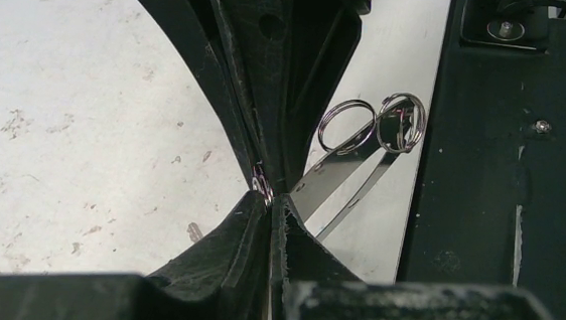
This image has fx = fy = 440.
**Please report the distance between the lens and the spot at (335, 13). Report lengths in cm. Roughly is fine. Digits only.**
15

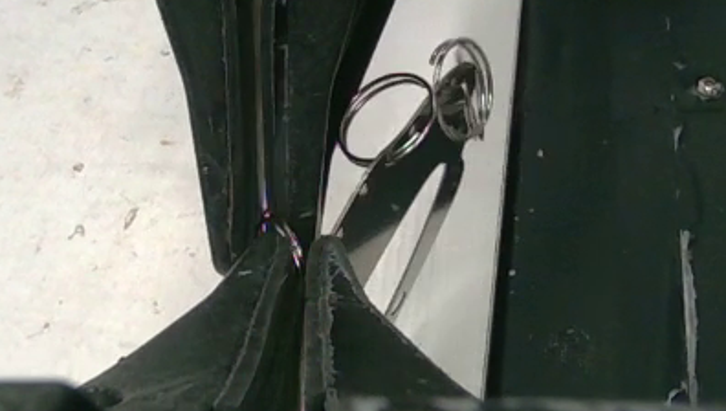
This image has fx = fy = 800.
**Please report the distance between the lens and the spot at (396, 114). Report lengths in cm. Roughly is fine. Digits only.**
35

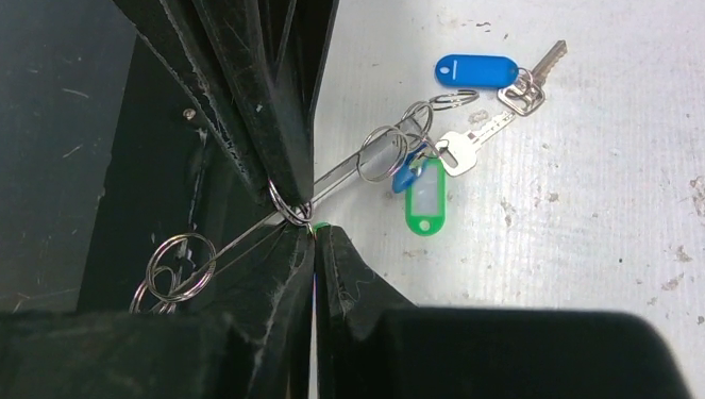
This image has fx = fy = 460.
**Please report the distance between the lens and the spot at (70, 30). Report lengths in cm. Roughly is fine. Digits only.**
34

